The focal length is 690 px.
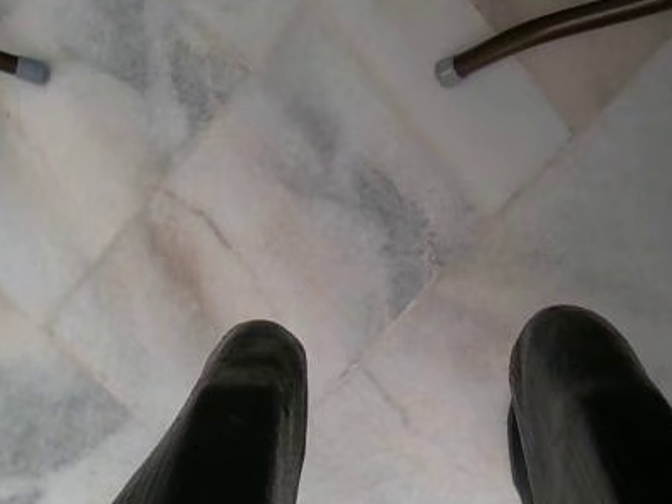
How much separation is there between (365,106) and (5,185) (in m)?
0.40

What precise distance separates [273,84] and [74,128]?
0.22 meters

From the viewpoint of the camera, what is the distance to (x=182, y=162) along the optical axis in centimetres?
71.9

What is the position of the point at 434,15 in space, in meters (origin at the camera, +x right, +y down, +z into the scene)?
(0.095, -0.226, 0.677)

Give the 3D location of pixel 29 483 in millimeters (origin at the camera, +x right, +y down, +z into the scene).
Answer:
(-321, 242, 712)

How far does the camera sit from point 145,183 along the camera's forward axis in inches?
28.54

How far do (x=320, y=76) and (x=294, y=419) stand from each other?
646 millimetres

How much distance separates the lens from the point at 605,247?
616 millimetres

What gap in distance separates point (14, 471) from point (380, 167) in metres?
0.49

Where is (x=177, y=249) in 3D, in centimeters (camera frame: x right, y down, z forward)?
(-16.1, -0.2, 70.8)

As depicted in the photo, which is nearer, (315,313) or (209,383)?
(209,383)

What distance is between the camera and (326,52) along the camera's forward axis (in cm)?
69.9

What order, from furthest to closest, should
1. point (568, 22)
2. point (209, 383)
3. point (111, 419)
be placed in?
point (111, 419) → point (568, 22) → point (209, 383)

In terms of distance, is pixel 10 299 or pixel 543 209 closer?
pixel 543 209

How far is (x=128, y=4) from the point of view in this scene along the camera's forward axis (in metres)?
0.75

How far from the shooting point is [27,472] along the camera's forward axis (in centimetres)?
71.4

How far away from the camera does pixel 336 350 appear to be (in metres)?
0.66

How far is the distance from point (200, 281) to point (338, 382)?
173 mm

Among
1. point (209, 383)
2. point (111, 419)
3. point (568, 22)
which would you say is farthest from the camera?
point (111, 419)

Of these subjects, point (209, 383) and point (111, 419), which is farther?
point (111, 419)

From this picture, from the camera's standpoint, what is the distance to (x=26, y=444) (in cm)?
71.9

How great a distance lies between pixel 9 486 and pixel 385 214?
1.593 feet

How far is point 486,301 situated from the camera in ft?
2.09
